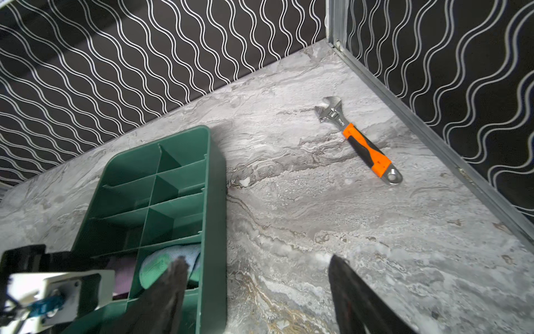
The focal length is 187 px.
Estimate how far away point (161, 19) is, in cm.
42.5
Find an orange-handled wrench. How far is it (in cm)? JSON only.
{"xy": [359, 139], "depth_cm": 30.3}
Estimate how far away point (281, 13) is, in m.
0.457
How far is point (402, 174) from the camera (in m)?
0.271
